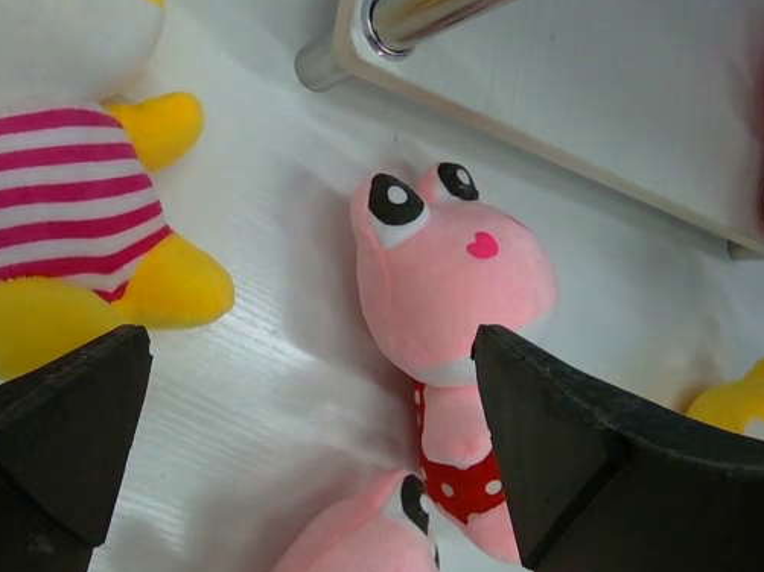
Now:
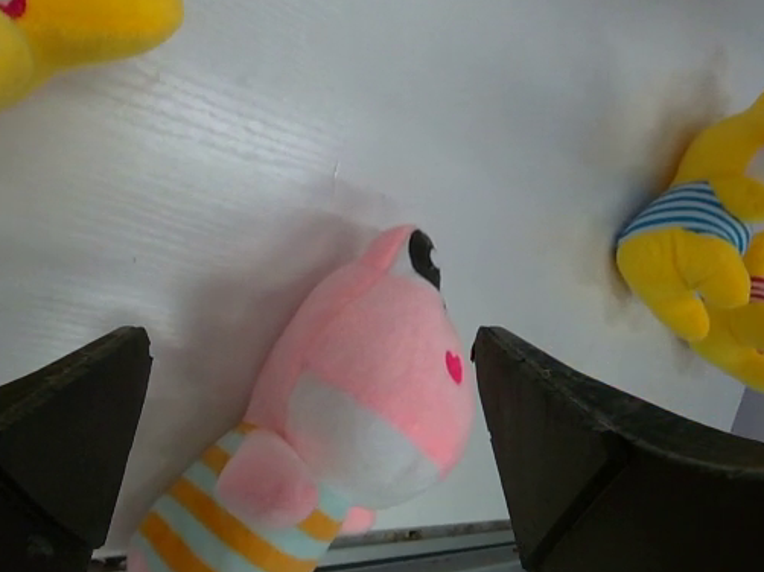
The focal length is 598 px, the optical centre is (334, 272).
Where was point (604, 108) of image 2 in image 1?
[601, 369]
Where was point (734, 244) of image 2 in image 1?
hidden
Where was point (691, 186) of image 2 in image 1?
hidden
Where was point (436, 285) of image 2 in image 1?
[423, 529]
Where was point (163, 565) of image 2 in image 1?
out of view
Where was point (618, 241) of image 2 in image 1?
hidden
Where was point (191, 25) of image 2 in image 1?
[241, 289]
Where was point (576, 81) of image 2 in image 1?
[572, 344]
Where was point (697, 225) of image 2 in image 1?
hidden
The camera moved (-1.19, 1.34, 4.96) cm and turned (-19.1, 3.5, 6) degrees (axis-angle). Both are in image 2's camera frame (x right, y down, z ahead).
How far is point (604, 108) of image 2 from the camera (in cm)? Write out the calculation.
Same point in image 1: (601, 369)
Lens distortion: small
With the camera's turn undone = (601, 369) rotated by (19.1, -3.5, -6) degrees = (558, 142)
Disparity in x = 558 − 604 = -46 px
Pixels from centre = 558 − 334 = 224 px
Depth = (focal length × move right − pixels from centre × move ahead) ÷ disparity = (598 × (-1.19) − 224 × 4.96) ÷ (-46) = (-711.62 − 1111.04) ÷ (-46) = -1822.66 ÷ (-46) = 39.6 cm
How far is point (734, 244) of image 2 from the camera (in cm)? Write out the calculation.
Same point in image 1: hidden, so can't triangulate
Depth by eye ≈ 39.3 cm
